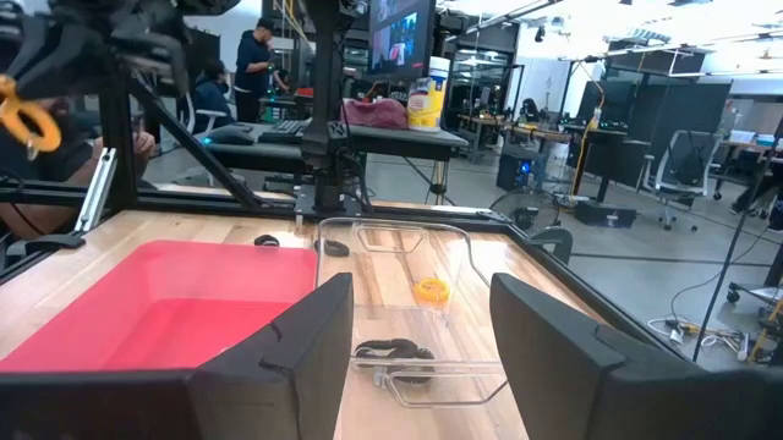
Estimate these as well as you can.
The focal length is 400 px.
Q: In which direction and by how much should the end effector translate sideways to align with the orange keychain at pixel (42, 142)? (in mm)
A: 307 millimeters left.
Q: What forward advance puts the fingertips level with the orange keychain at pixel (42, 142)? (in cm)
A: About 24.2 centimeters along the axis.
